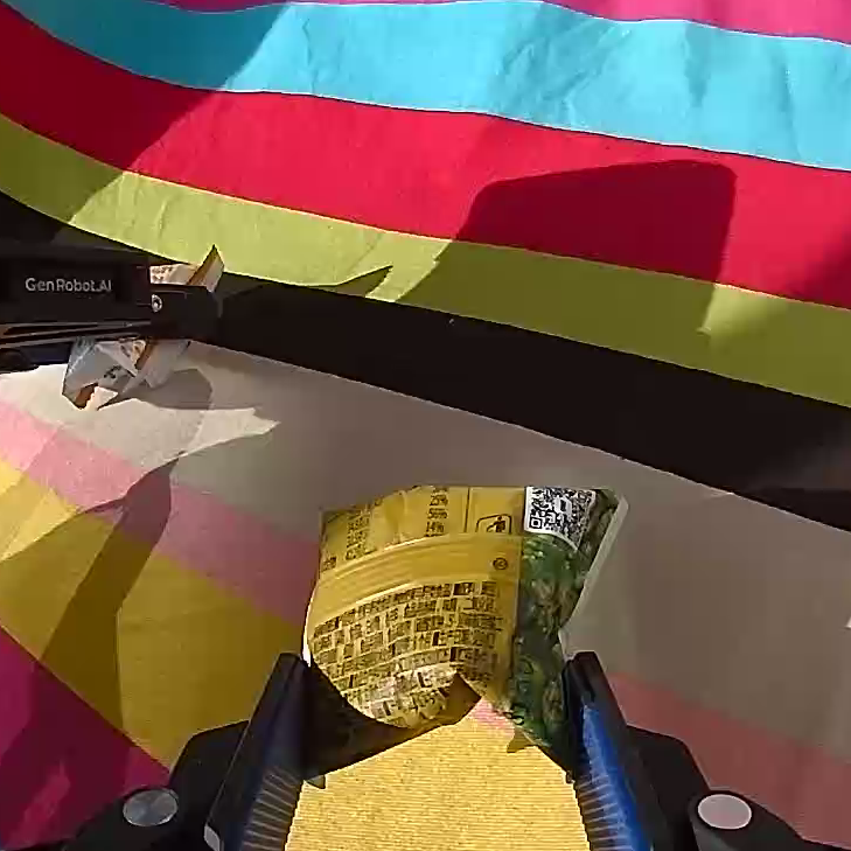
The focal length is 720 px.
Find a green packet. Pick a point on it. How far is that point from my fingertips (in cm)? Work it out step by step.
Where the fingertips would meet: at (439, 696), depth ≈ 12.9 cm
Green packet: at (446, 592), depth ≈ 10.6 cm
Forward = object depth - fingertip depth = 10.6 - 12.9 = -2.3 cm
Right of the fingertips ≈ 0.1 cm
Down from the fingertips ≈ -2.2 cm
Distance = √(forward² + right² + down²) = √((-2.3)² + 0.1² + (-2.2)²) = 3.2 cm
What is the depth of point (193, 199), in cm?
33.1
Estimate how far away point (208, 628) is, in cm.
17.1
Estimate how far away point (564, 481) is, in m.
0.188
